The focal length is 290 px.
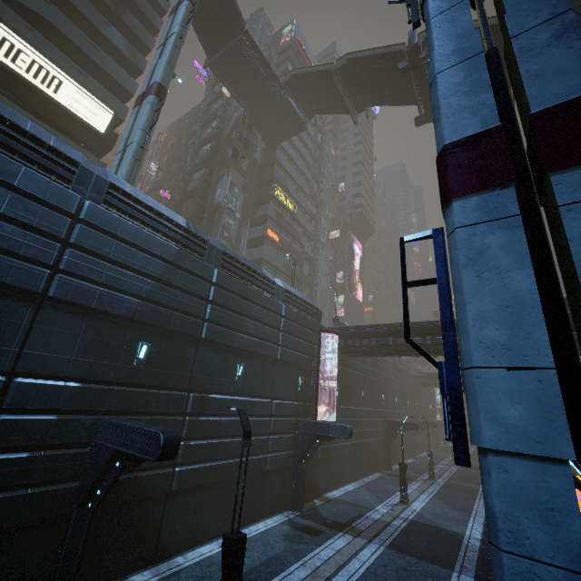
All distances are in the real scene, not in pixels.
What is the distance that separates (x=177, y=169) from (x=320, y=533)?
42667 millimetres

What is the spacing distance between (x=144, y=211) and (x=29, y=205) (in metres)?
4.03

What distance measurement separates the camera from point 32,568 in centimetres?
795

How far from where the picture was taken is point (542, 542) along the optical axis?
2848 mm

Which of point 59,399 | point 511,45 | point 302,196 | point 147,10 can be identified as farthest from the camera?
point 302,196

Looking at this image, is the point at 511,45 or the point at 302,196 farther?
the point at 302,196

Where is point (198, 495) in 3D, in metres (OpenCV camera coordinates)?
(-3.94, 8.76, 12.43)

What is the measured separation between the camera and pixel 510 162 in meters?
4.16

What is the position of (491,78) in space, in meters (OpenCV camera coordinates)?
(3.76, -3.96, 5.43)

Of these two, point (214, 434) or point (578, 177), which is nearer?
point (578, 177)

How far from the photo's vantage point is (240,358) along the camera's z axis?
1553 centimetres

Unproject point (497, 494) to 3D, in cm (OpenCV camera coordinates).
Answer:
(223, 220, 314)

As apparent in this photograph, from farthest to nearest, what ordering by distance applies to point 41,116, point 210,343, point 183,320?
point 41,116 > point 210,343 > point 183,320

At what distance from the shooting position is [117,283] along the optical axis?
1056cm

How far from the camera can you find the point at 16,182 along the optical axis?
8.55 meters

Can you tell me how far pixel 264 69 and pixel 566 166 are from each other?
35.5 metres

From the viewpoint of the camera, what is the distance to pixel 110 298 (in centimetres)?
1030

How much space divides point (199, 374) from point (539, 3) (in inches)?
575

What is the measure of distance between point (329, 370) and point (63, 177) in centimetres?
2006

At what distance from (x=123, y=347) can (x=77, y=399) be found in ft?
7.00

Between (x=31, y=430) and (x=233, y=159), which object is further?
(x=233, y=159)

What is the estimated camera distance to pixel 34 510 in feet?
26.2

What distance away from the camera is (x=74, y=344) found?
9.42m
